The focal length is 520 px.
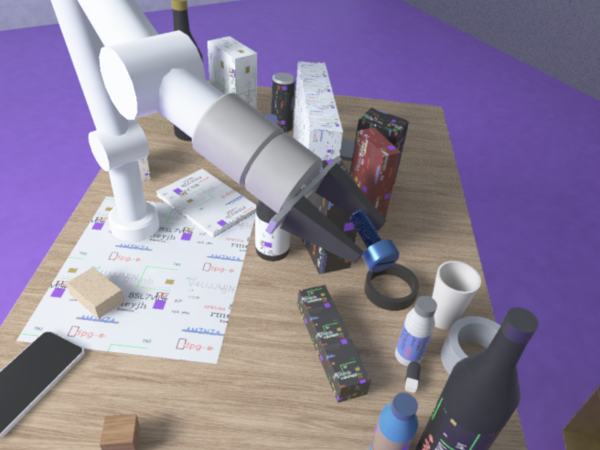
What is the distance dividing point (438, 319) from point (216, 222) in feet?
1.452

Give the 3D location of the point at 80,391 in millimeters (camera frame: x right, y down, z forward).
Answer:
(-304, 230, 724)

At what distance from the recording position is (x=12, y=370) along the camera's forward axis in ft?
2.400

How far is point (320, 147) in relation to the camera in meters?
0.937

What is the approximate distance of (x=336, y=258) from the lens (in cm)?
90.3

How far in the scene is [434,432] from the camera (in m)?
0.601

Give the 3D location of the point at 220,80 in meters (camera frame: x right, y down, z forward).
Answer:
(-0.181, -0.331, 1.210)

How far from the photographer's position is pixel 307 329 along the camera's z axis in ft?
2.697

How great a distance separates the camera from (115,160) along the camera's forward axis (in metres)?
0.834

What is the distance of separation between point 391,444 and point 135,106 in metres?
0.475

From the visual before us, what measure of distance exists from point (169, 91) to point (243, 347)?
452 mm

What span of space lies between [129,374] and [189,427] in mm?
125

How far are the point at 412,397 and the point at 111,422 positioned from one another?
1.230ft

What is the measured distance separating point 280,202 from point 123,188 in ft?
1.720

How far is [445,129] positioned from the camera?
4.379ft

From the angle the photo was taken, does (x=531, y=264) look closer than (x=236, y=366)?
No

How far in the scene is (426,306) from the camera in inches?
28.08

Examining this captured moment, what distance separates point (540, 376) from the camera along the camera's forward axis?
5.699ft

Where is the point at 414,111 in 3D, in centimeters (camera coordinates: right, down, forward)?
(31.1, -30.8, 139.6)
